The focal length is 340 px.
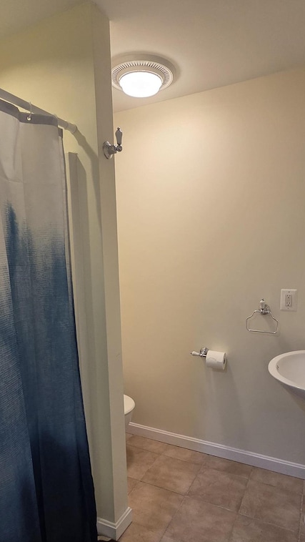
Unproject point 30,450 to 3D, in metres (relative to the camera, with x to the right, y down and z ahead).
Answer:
(-0.43, 0.63, 1.13)

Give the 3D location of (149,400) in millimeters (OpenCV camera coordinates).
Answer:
(-21, 996, 2507)

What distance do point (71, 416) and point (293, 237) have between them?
1513mm

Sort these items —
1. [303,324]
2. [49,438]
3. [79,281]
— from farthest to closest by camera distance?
[303,324]
[79,281]
[49,438]

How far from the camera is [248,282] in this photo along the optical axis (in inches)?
82.7

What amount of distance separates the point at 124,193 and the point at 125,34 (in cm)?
97

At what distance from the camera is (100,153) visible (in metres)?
1.48

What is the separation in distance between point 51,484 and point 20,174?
3.92 feet

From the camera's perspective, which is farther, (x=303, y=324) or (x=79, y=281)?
(x=303, y=324)

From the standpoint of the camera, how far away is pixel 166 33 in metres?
1.63

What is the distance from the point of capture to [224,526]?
163 cm

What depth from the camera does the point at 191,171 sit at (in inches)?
87.7

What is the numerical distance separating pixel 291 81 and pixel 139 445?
250cm

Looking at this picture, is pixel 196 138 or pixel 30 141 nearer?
pixel 30 141

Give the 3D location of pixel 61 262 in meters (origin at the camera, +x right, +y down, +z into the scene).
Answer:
(-0.35, -0.02, 1.34)

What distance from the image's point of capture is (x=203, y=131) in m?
2.19

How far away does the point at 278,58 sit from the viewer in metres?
1.84

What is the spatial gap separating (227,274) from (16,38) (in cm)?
159

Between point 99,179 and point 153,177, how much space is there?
0.93 metres

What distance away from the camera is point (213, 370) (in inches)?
87.8

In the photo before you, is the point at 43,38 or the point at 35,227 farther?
the point at 43,38

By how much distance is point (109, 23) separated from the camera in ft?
5.18

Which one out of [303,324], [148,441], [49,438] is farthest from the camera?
[148,441]
